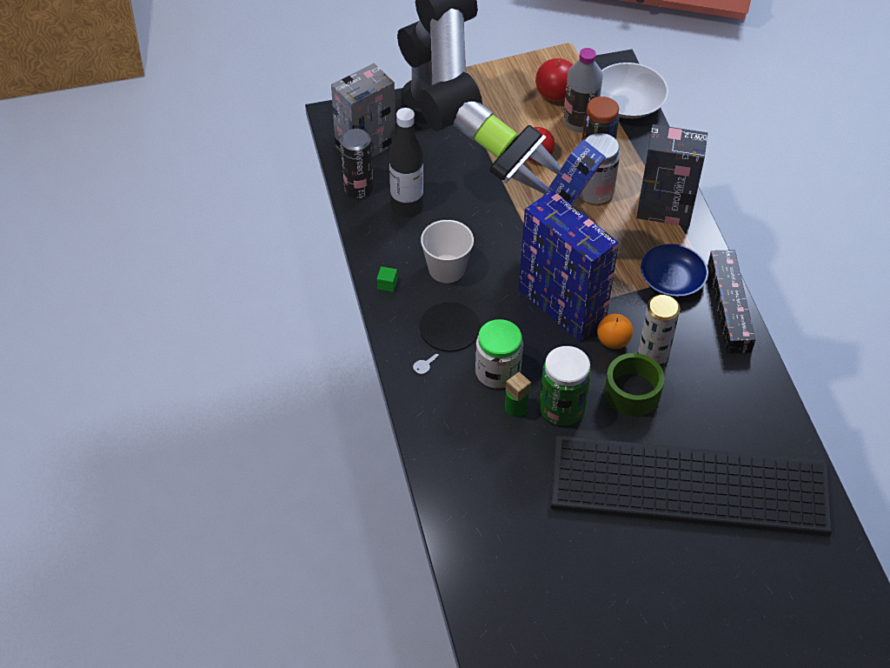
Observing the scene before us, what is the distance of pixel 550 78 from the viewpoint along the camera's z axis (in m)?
2.73

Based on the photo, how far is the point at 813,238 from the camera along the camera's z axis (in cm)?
345.5

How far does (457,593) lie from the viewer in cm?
215.9

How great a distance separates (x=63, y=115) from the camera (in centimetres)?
368.4

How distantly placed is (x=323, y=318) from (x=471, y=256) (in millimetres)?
818

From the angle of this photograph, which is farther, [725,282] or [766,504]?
[725,282]

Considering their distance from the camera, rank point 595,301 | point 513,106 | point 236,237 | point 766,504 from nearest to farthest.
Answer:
point 766,504, point 595,301, point 513,106, point 236,237

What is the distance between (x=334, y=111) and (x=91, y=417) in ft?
3.14

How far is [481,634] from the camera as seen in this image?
2.12 metres

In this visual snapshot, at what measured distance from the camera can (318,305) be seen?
3.32 m

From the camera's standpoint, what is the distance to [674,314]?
7.582 ft

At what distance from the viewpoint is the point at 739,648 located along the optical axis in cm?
211.0

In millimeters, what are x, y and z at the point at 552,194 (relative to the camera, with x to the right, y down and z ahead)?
(177, -230, 2358)

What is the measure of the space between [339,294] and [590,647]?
1.43 metres

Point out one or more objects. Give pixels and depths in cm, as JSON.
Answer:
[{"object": "jar", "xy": [606, 172], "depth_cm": 255.9}, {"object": "bowl", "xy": [634, 89], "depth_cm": 280.6}]

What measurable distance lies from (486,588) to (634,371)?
47.2cm

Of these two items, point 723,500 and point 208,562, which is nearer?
point 723,500

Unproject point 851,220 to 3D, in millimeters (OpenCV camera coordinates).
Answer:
(990, -276, 3491)
